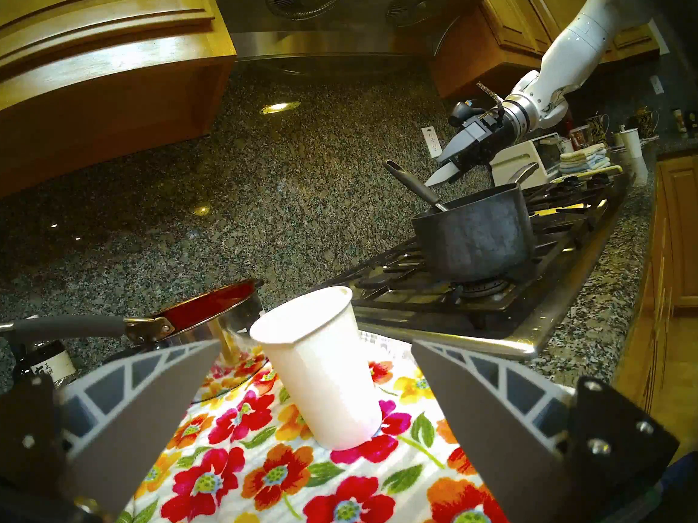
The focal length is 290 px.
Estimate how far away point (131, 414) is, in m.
0.067
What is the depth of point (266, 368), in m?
0.405
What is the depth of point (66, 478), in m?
0.046
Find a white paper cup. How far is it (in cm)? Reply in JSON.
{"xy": [308, 337], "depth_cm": 18.3}
